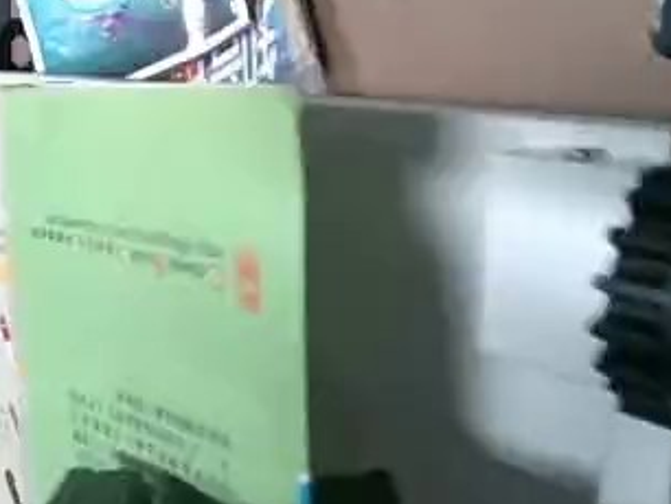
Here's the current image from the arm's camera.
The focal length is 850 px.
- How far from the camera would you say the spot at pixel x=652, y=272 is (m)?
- The spot at pixel x=652, y=272 is at a depth of 0.128 m.
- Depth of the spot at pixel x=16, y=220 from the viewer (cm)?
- In this image, the depth of the spot at pixel x=16, y=220 is roughly 18.4 cm.
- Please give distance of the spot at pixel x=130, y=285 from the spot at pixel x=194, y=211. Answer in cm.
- From the spot at pixel x=130, y=285 to the spot at pixel x=194, y=211 it is 2.5 cm.
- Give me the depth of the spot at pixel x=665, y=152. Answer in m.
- Looking through the camera, the spot at pixel x=665, y=152 is about 0.143 m away.
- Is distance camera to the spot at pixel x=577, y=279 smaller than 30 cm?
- yes
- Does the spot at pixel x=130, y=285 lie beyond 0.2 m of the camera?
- no
